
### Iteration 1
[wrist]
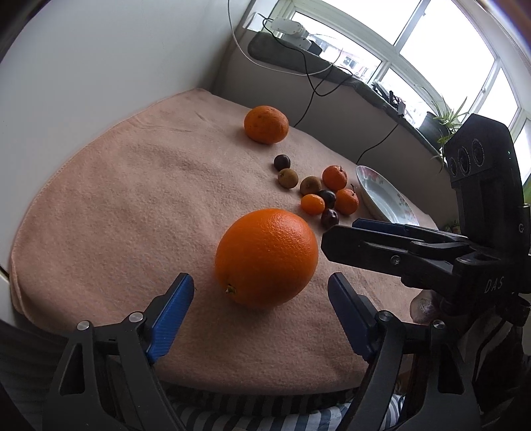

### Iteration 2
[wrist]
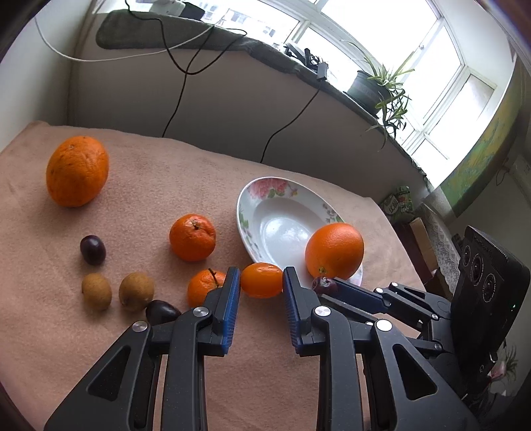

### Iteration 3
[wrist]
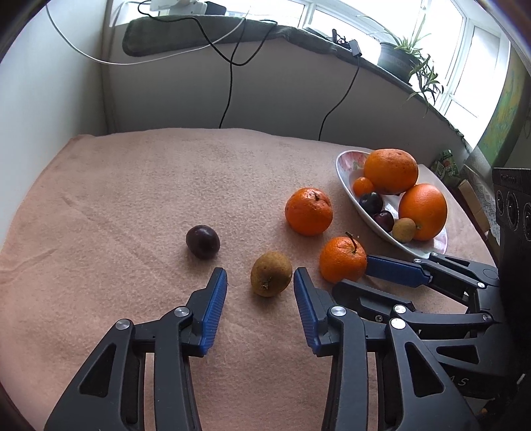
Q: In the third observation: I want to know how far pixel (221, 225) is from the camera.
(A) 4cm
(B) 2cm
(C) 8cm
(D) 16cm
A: D
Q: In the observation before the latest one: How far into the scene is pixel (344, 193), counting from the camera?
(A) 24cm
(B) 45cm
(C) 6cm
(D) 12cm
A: B
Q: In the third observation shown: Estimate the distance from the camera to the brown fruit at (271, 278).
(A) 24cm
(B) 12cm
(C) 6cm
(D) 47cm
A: B
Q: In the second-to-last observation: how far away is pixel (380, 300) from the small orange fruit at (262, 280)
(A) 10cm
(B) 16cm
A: A
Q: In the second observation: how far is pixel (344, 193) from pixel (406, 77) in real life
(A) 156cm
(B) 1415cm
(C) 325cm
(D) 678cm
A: A
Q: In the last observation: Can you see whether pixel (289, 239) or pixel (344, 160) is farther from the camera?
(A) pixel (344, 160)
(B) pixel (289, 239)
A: A
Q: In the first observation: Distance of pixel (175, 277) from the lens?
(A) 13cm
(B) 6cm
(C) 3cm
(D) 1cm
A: A
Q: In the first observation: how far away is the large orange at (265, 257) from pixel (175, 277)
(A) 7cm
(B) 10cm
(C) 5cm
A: A
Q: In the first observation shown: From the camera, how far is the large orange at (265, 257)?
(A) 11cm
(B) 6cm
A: A
